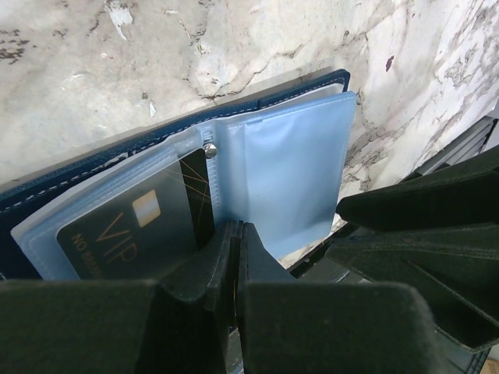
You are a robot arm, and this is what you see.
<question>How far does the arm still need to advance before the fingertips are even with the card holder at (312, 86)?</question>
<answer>4.3 cm</answer>
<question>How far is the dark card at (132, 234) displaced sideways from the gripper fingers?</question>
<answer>left by 3.2 cm</answer>
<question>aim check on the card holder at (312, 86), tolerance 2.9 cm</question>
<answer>nope</answer>
